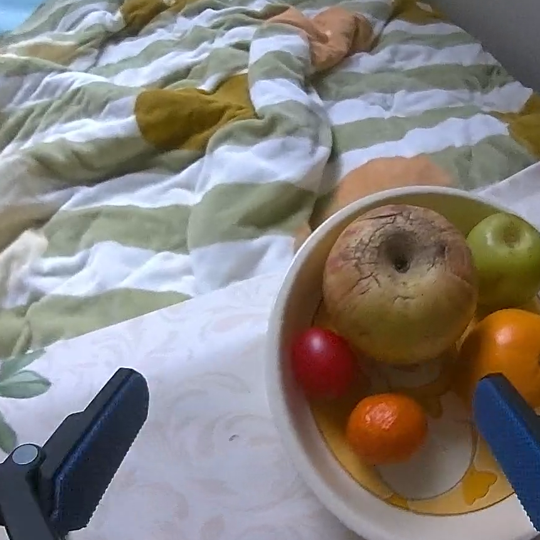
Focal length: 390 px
Q: quick one: does the bowl at pixel (424, 522) move right or left to get to the red tomato at pixel (323, 361)?
A: Left
Q: With the gripper fingers opening to 1.3cm, is the red tomato at pixel (323, 361) narrow enough to fit between them?
A: No
Q: To reach the bowl at pixel (424, 522) in this image, which way should the red tomato at pixel (323, 361) go vertically?
A: Down
